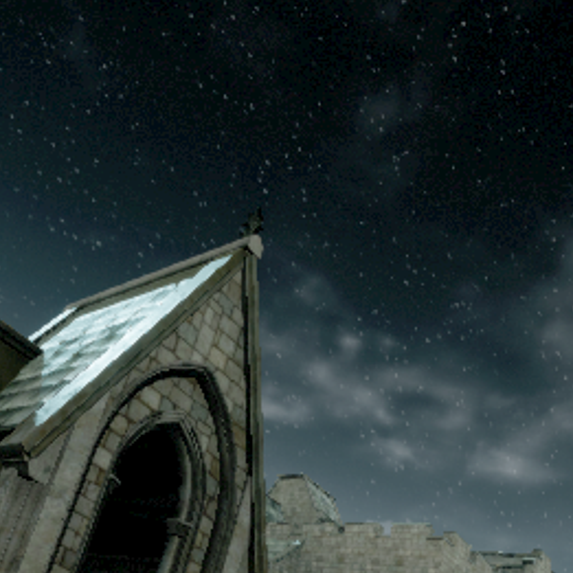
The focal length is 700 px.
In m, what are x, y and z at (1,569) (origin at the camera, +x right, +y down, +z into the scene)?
(-3.60, 3.57, 7.98)

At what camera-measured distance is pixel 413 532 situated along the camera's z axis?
42.2m

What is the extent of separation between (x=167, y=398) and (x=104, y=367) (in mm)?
1542

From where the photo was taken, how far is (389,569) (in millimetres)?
41324

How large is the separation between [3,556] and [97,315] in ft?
22.1

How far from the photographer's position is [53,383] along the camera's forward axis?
10.5 m

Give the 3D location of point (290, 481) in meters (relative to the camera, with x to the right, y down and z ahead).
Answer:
(0.34, 15.99, 56.89)

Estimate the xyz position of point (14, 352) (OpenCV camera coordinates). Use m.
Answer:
(-5.20, 1.20, 12.81)

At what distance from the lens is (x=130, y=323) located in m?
11.9

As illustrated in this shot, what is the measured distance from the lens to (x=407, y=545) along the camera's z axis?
137 feet

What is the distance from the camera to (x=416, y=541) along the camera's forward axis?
137ft

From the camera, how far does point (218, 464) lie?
38.6ft

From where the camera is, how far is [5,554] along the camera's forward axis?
809 centimetres

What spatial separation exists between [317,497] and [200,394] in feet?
154

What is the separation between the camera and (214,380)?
39.0 feet
